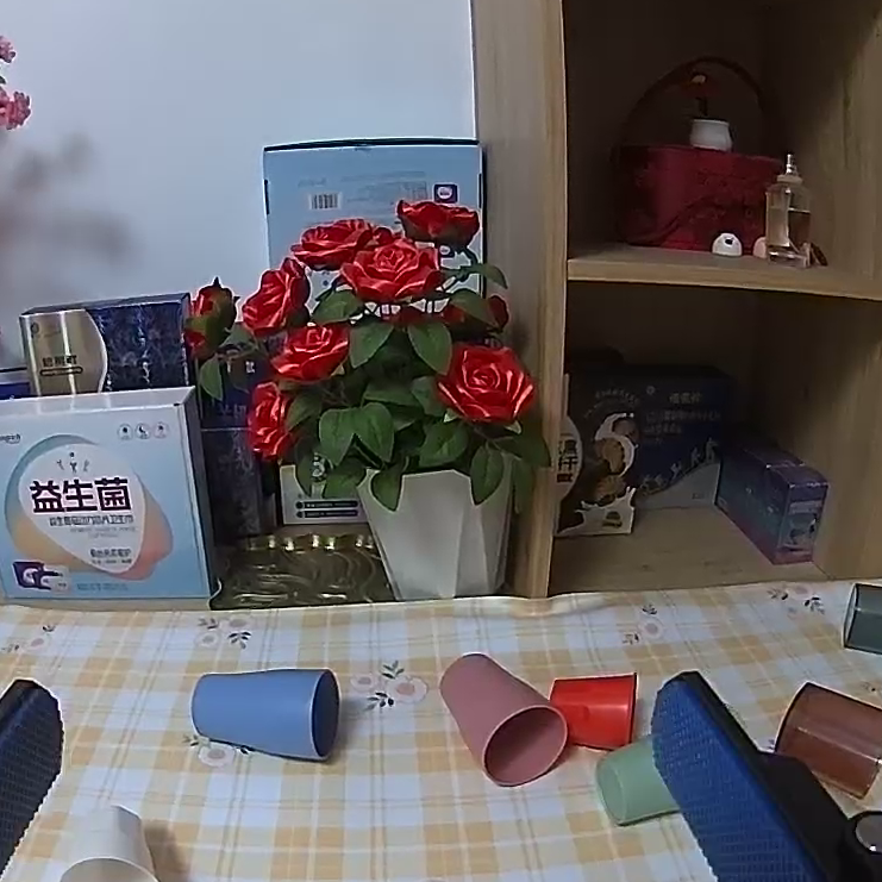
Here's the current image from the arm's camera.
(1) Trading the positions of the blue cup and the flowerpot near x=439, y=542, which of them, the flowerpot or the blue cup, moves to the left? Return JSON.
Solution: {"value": "the flowerpot"}
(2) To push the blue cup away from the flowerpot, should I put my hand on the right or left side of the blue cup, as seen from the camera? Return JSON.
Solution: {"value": "right"}
